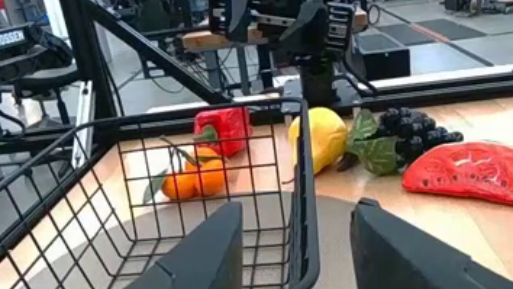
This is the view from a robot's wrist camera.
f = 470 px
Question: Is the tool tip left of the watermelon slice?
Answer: yes

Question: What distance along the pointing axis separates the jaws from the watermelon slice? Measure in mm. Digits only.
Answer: 319

